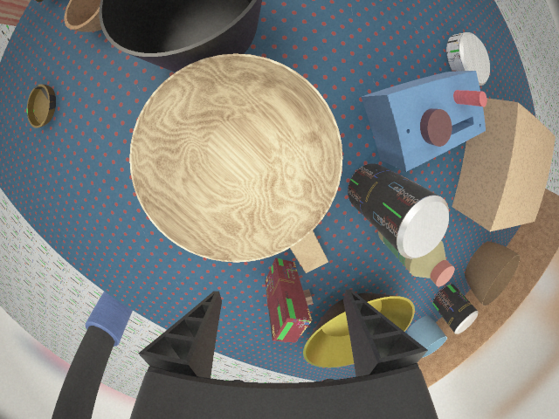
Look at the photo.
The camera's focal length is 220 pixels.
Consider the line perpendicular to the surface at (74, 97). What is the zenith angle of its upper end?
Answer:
0 deg
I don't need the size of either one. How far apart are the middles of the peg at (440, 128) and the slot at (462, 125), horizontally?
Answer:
58 mm
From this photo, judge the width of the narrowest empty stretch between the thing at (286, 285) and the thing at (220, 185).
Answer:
68 mm
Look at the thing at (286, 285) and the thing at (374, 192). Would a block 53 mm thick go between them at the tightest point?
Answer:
Yes
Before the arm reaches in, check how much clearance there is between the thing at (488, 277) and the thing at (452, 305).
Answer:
24 mm
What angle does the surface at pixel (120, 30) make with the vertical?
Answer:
1 deg
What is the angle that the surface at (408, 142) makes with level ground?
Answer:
0 deg
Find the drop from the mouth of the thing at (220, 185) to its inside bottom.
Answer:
85 mm
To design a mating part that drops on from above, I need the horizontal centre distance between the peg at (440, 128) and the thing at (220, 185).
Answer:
215 mm
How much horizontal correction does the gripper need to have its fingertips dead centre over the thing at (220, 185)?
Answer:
69 mm
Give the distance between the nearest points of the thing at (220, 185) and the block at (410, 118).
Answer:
76 mm
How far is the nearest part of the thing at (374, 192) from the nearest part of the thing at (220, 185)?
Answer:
54 mm
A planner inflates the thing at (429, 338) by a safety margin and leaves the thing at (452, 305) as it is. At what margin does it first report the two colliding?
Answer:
36 mm
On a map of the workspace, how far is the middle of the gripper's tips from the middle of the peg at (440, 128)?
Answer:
211 mm
